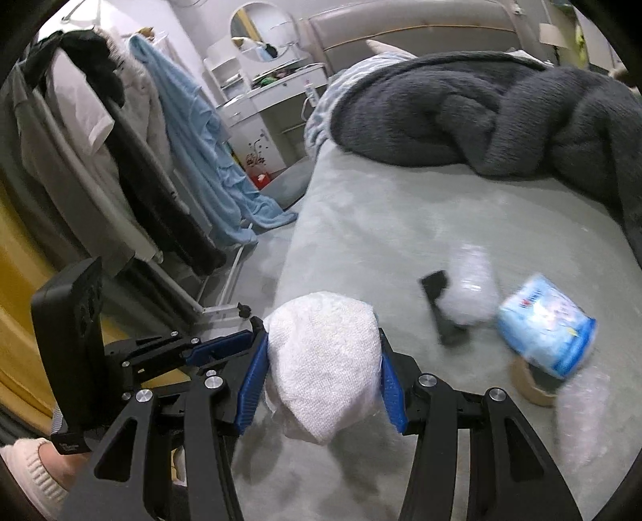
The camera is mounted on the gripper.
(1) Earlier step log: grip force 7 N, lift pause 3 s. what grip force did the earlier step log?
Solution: The earlier step logged a grip force of 7 N.
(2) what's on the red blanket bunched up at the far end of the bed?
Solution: that blanket is dark grey, not red
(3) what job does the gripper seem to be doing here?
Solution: handling a small cloth over the bed
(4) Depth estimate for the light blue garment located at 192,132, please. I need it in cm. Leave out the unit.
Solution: 78.9
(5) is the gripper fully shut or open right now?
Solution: partly open, jaws around something
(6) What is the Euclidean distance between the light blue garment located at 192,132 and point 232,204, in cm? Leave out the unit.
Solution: 39.0
